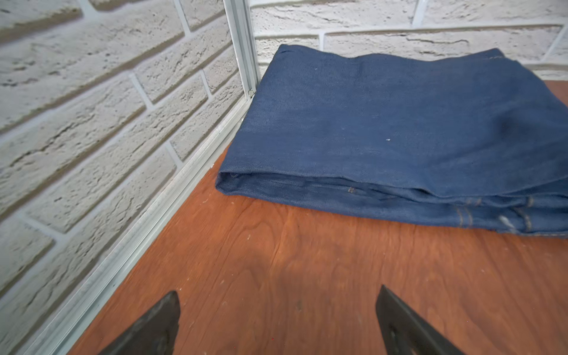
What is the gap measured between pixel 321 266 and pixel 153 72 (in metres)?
0.294

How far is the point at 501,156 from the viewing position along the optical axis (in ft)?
0.569

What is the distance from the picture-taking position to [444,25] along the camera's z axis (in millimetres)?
299

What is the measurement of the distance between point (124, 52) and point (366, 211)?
0.991ft

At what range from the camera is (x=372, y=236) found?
0.176 m

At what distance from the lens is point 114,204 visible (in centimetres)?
23.9

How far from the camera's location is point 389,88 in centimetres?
27.1

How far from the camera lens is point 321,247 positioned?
17.6 centimetres

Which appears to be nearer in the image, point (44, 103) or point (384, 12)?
point (44, 103)

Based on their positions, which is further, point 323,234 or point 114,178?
point 114,178

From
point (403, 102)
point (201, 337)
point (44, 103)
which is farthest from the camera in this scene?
point (403, 102)

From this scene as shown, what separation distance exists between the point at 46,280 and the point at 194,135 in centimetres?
23.5

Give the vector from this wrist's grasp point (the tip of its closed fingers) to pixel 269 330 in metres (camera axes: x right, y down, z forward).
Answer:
(-0.006, 0.047, 0.048)

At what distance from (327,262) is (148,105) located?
277 mm

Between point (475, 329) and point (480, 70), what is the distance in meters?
0.275

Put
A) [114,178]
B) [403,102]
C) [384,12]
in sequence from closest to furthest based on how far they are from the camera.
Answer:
[114,178], [403,102], [384,12]

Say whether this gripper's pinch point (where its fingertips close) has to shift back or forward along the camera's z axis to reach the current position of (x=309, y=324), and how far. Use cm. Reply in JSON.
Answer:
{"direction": "forward", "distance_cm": 4.7}

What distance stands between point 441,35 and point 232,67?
35.9 cm

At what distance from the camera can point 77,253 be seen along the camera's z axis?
212 millimetres

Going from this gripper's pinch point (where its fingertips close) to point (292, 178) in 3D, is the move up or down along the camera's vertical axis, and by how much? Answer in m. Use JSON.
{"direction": "up", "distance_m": 0.056}

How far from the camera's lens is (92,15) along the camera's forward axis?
0.626 feet

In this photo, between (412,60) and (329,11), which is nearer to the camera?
(412,60)

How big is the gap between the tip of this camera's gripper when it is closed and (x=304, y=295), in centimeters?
6.9

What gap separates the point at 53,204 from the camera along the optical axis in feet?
0.616

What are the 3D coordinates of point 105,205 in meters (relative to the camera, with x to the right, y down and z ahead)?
(-0.202, 0.023, 0.230)

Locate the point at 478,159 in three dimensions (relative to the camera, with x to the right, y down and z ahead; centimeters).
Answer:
(18.3, -2.2, 18.2)

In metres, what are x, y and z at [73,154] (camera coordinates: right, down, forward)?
(-0.202, -0.027, 0.195)
